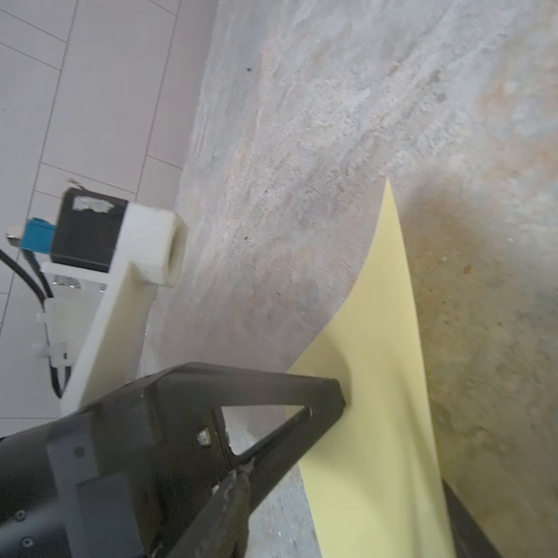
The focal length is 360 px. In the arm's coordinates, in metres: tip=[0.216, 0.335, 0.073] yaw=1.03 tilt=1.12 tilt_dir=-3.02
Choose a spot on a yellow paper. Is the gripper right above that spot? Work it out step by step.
Yellow paper: at (367, 500)
Spot straight below the gripper: (471, 472)
Gap right in the image ≈ -0.048 m
Gap up in the image ≈ -0.015 m
Image right, in the arm's axes = (cos(yaw), sin(yaw)) = (cos(1.03), sin(1.03)) = (0.515, 0.857)
Image up, in the arm's axes = (-sin(yaw), cos(yaw)) = (-0.857, 0.515)
Move = gap right × image right + gap up × image up = -0.048 × (0.515, 0.857) + (-0.015) × (-0.857, 0.515) = (-0.012, -0.049) m
New position = tip + move = (0.216, 0.335) + (-0.012, -0.049) = (0.204, 0.286) m
Distance to move = √((-0.012)² + (-0.049)²) = 0.050 m
Lined up (within 0.02 m)? 0.050 ≥ 0.02, so no
